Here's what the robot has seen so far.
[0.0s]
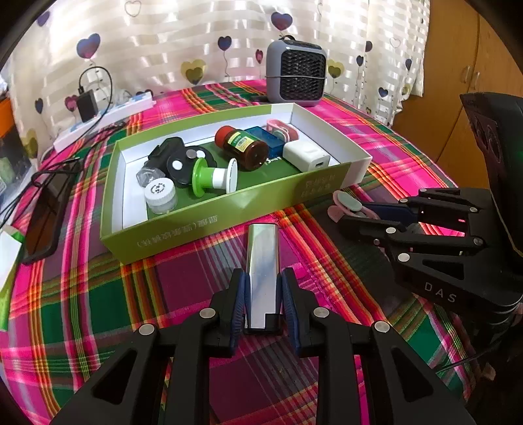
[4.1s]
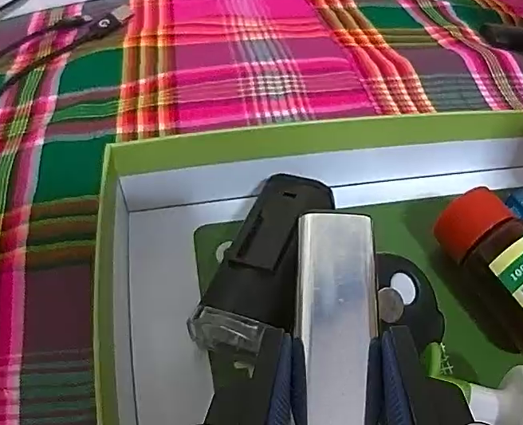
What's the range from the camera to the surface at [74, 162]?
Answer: 206 mm.
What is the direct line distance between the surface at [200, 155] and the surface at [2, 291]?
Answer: 91 mm.
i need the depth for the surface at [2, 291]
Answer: 165 mm.
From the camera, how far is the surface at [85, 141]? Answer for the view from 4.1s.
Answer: 216 mm.
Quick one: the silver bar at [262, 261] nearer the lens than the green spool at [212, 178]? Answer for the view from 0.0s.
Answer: Yes.
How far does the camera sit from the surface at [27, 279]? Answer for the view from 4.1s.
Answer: 168 mm.
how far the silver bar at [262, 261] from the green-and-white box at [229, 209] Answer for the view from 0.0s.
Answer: 41 mm.
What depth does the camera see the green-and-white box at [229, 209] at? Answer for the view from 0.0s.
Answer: 134 mm.
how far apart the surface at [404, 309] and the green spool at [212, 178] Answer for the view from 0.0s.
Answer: 181 mm.
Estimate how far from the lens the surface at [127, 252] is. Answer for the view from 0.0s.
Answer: 114 mm.
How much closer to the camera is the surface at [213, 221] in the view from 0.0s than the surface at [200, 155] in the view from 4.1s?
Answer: 37 mm.
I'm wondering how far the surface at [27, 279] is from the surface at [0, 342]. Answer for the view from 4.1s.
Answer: 27 mm.
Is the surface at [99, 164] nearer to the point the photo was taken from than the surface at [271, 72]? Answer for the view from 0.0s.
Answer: Yes.
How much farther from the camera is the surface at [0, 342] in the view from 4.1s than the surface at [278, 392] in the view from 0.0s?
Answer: 68 mm.
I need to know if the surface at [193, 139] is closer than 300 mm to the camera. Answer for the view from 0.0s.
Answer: Yes.
